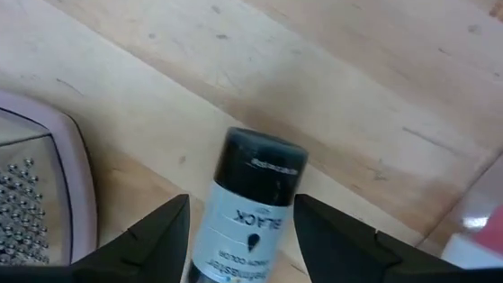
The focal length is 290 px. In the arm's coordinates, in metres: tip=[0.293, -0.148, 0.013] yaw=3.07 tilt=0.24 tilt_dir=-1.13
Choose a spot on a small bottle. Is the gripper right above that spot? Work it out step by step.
Small bottle: at (244, 232)
Where the gripper would land: (244, 204)
Error right in the picture ≈ 0.000 m
Error up in the picture ≈ -0.010 m
Picture right, in the arm's axes = (cos(yaw), sin(yaw)) = (cos(3.07), sin(3.07)) = (-0.997, 0.072)
Picture up, in the arm's axes = (-sin(yaw), cos(yaw)) = (-0.072, -0.997)
Move = error right × picture right + error up × picture up = 0.000 × (-0.997, 0.072) + (-0.010) × (-0.072, -0.997) = (0.001, 0.010) m
New position = tip + move = (0.293, -0.148) + (0.001, 0.010) = (0.294, -0.138) m
Length of the move = √(0.001² + 0.010²) = 0.010 m
Lined up (within 0.02 m)? 0.010 < 0.02, so yes
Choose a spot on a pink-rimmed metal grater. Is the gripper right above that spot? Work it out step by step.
Pink-rimmed metal grater: at (4, 200)
Where the gripper would land: (244, 204)
Error right in the picture ≈ -0.086 m
Error up in the picture ≈ 0.003 m
Picture right, in the arm's axes = (cos(yaw), sin(yaw)) = (cos(3.07), sin(3.07)) = (-0.997, 0.072)
Picture up, in the arm's axes = (-sin(yaw), cos(yaw)) = (-0.072, -0.997)
Move = error right × picture right + error up × picture up = -0.086 × (-0.997, 0.072) + 0.003 × (-0.072, -0.997) = (0.086, -0.009) m
New position = tip + move = (0.293, -0.148) + (0.086, -0.009) = (0.379, -0.157) m
Length of the move = √(0.086² + (-0.009)²) = 0.086 m
Lined up (within 0.02 m)? 0.086 ≥ 0.02, so no
